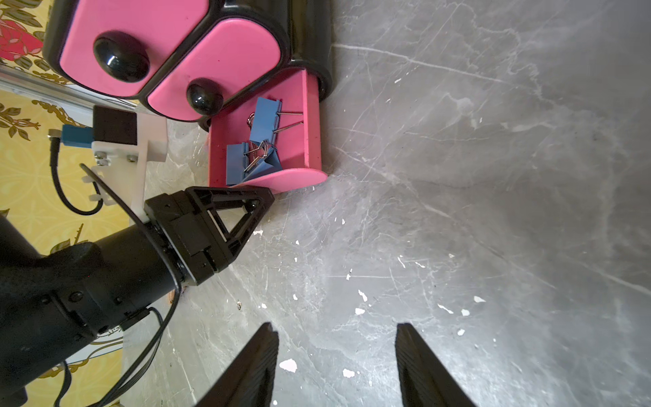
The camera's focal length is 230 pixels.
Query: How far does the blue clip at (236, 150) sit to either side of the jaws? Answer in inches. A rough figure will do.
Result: left: 5 in
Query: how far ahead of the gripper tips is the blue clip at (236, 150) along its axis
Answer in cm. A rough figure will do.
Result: 23 cm
